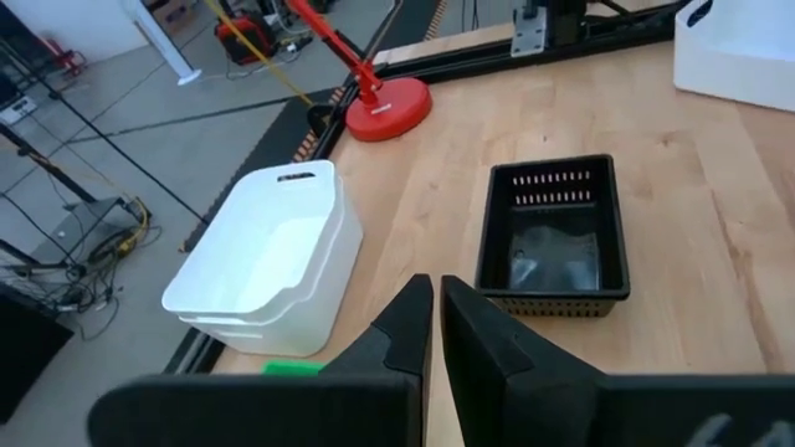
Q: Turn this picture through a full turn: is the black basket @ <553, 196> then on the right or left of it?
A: right
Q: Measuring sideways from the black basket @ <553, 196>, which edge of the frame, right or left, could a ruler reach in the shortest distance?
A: right
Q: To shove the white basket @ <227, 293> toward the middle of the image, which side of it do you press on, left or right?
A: left
